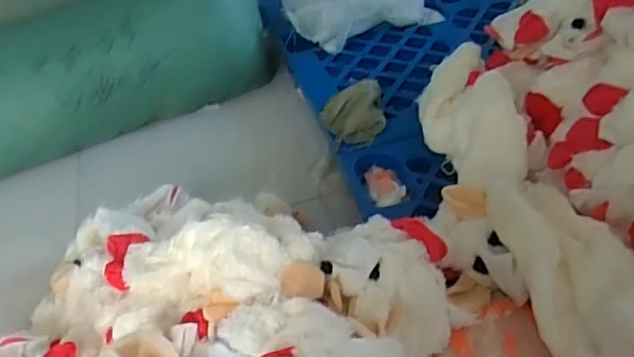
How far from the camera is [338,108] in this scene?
4.764 ft

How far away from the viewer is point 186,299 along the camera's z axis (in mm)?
1003

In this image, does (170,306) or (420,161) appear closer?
(170,306)

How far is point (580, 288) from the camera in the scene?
0.896 metres

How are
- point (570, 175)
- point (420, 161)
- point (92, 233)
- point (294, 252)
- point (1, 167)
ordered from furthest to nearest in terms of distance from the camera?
point (1, 167), point (420, 161), point (92, 233), point (570, 175), point (294, 252)

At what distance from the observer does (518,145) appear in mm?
1148

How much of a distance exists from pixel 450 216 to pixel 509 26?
2.060 ft

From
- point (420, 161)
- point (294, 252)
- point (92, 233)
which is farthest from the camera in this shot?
point (420, 161)

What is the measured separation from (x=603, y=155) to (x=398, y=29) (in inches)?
38.75

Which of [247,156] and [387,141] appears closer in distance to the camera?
[387,141]

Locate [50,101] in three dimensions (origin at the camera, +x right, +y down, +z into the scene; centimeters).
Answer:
(-68.2, -19.7, 151.7)

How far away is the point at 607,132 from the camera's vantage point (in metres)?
1.056

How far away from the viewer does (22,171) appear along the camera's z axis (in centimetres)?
162.1

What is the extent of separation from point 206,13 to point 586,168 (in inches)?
44.66

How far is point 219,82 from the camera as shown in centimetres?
184.2

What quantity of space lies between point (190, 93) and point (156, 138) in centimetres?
17.7

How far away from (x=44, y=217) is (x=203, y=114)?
574 millimetres

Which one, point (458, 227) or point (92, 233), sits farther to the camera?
point (92, 233)

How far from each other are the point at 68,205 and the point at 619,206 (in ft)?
4.122

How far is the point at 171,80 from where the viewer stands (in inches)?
67.22

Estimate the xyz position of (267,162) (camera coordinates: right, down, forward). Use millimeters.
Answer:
(-132, -44, 1576)

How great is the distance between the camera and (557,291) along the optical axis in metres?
0.920

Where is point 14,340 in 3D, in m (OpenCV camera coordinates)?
(-0.523, 0.280, 1.029)
